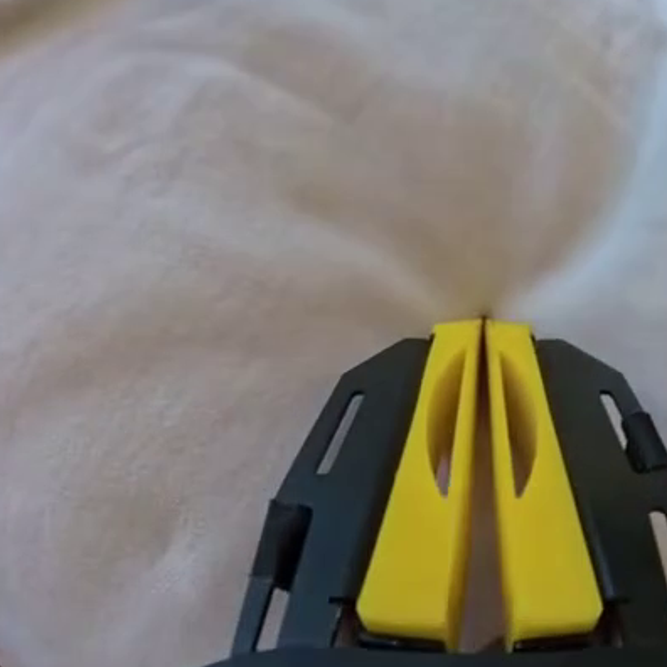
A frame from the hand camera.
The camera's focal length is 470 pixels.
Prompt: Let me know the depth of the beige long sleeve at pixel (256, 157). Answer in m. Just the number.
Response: 0.16

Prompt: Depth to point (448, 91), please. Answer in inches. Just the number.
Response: 6

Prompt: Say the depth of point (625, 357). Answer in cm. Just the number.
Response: 12

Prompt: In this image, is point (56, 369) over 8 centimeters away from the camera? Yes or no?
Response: Yes.

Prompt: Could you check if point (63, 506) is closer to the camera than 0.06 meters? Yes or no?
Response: No.

